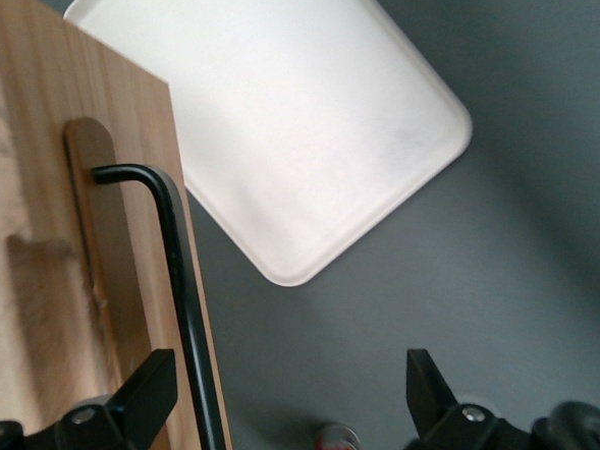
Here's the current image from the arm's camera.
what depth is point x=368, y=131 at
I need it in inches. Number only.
16.2
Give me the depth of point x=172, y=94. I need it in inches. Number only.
16.8
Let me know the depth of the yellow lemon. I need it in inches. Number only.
No yellow lemon visible.
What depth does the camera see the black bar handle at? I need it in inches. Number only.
6.5
